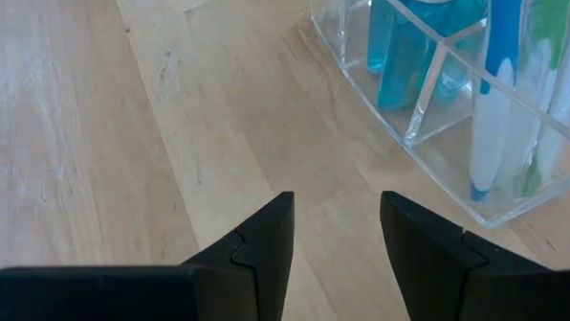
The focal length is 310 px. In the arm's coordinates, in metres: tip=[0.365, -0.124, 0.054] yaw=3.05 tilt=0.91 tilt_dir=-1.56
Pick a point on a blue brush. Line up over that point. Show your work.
Blue brush: at (498, 81)
Spot straight below the gripper: (342, 242)
Gap right in the image: about 0.059 m
Gap up in the image: about 0.036 m
Image right, in the arm's axes = (cos(yaw), sin(yaw)) = (cos(3.05), sin(3.05)) = (-0.996, 0.091)
Image up, in the arm's axes = (-sin(yaw), cos(yaw)) = (-0.091, -0.996)
Move = gap right * image right + gap up * image up = 0.059 * (-0.996, 0.091) + 0.036 * (-0.091, -0.996) = (-0.062, -0.030) m
New position = tip + move = (0.365, -0.124) + (-0.062, -0.030) = (0.303, -0.154) m
Distance to move = sqrt((-0.062)^2 + (-0.030)^2) = 0.069 m
Lined up to begin with (within 0.02 m)? 0.069 >= 0.02, so no
